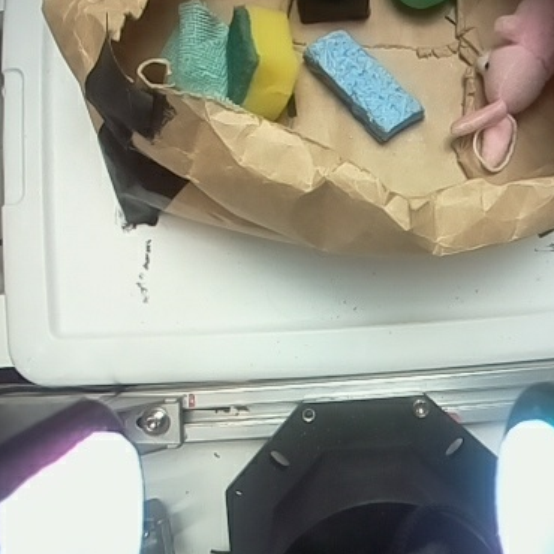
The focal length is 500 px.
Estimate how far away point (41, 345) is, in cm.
29.8
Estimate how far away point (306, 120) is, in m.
0.289
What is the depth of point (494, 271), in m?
0.293
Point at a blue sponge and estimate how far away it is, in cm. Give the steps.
Position in the image: (364, 86)
Edge pixels: (318, 41), (404, 127)
Size in the image = sqrt((404 - 318)^2 + (127 - 41)^2) = 122 px
Physical size: about 7.0 cm
Depth = focal length * physical size / size in the image = 500 * 7.0 / 122 = 28.7 cm
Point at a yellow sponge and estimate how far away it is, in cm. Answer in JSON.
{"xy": [265, 57], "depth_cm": 24.9}
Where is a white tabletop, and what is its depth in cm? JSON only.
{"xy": [346, 295], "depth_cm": 29.5}
